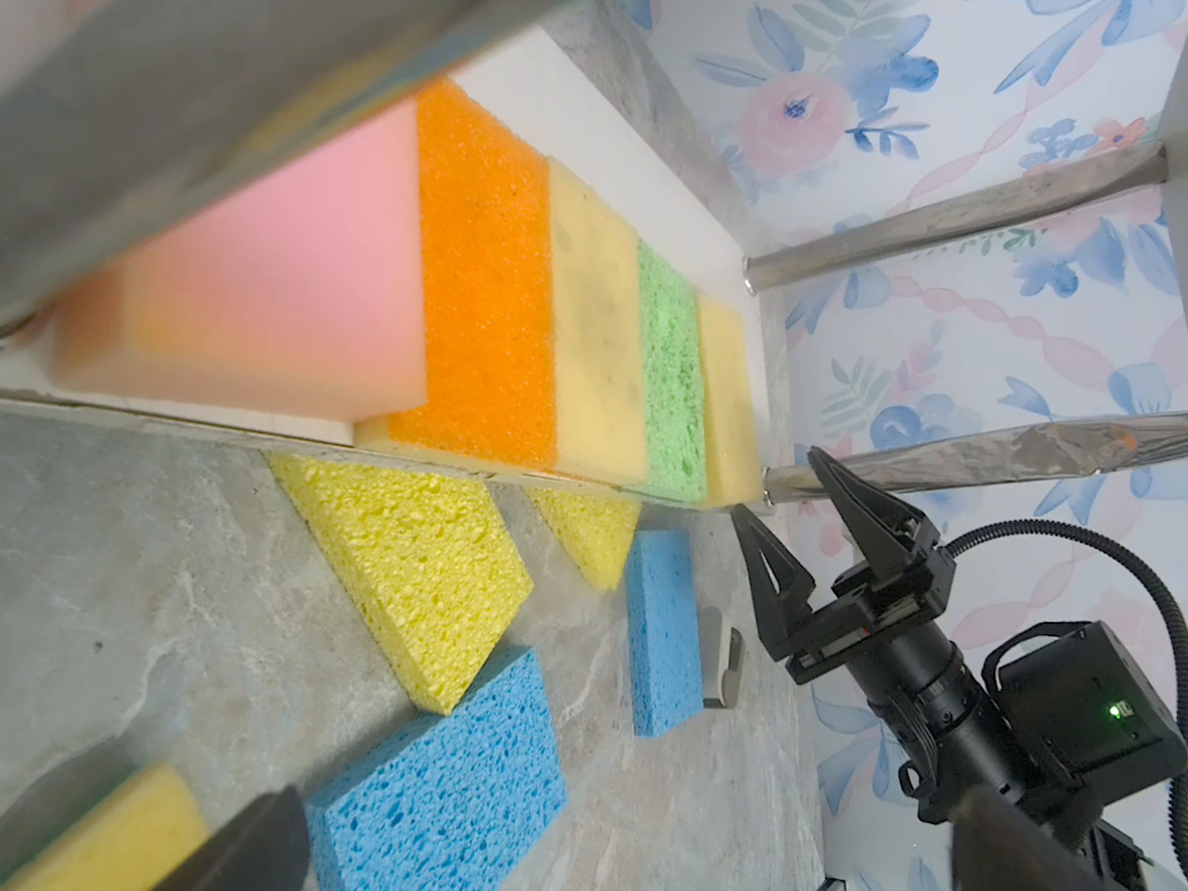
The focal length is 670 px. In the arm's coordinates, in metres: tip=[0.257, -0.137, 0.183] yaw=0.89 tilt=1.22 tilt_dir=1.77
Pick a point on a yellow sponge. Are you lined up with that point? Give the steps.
Yellow sponge: pixel (412, 535)
Where the gripper would land if it went straight down: (68, 760)
Error right in the image ≈ 0.093 m
Error up in the image ≈ 0.070 m
Image right, in the arm's axes = (cos(yaw), sin(yaw)) = (cos(0.89), sin(0.89)) = (0.629, 0.777)
Image up, in the arm's axes = (-sin(yaw), cos(yaw)) = (-0.777, 0.629)
Move = error right × image right + error up × image up = 0.093 × (0.629, 0.777) + 0.070 × (-0.777, 0.629) = (0.004, 0.116) m
Goal = tip + move = (0.257, -0.137) + (0.004, 0.116) = (0.261, -0.021) m
Length of the move = √(0.004² + 0.116²) = 0.116 m
Lined up (within 0.02 m)? 0.116 ≥ 0.02, so no
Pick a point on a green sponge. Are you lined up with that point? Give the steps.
Green sponge: pixel (673, 367)
Where the gripper would land if it went straight down: (68, 760)
Error right in the image ≈ 0.186 m
Error up in the image ≈ 0.158 m
Image right, in the arm's axes = (cos(yaw), sin(yaw)) = (cos(0.89), sin(0.89)) = (0.629, 0.777)
Image up, in the arm's axes = (-sin(yaw), cos(yaw)) = (-0.777, 0.629)
Move = error right × image right + error up × image up = 0.186 × (0.629, 0.777) + 0.158 × (-0.777, 0.629) = (-0.006, 0.244) m
Goal = tip + move = (0.257, -0.137) + (-0.006, 0.244) = (0.251, 0.107) m
Length of the move = √((-0.006)² + 0.244²) = 0.244 m
Lined up (within 0.02 m)? 0.244 ≥ 0.02, so no
